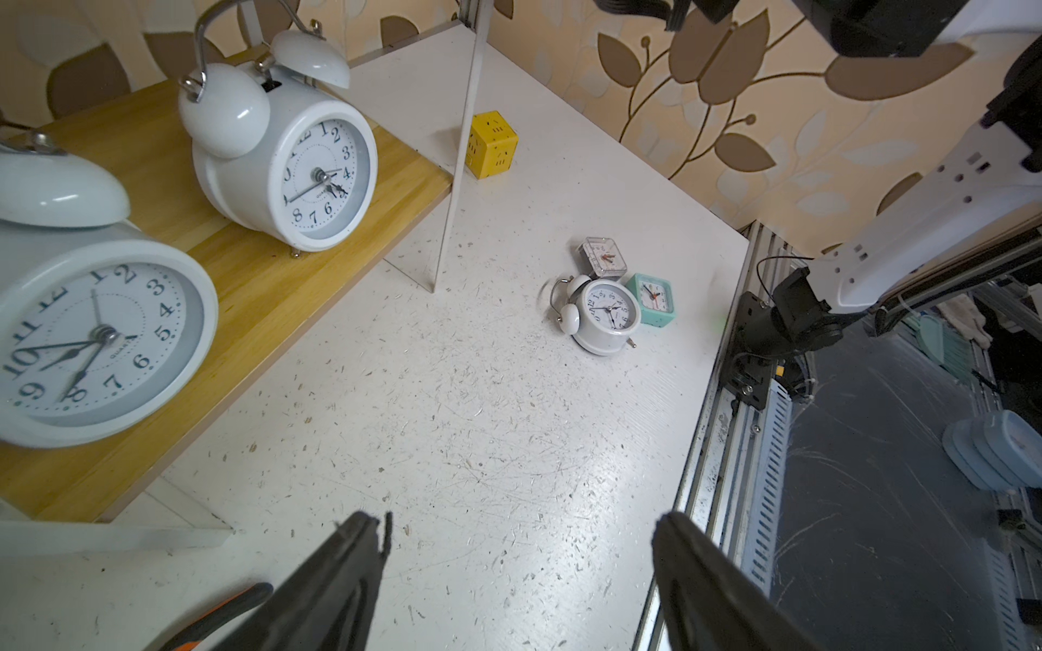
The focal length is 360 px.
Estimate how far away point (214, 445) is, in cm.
30.5
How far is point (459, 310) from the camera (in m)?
0.434
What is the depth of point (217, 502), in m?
0.291
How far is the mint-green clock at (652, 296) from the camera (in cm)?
47.8
